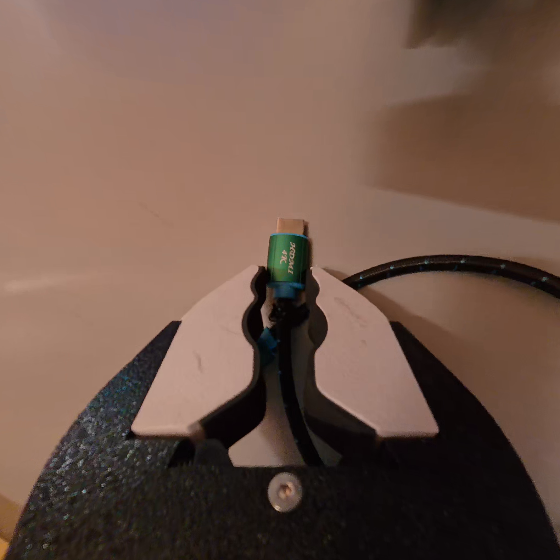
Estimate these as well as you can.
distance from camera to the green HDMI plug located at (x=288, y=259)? 13.9 centimeters
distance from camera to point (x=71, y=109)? 21.1 centimeters
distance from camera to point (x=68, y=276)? 19.0 centimeters
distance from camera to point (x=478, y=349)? 12.1 centimeters
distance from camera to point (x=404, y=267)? 13.1 centimeters
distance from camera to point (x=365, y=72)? 15.6 centimeters
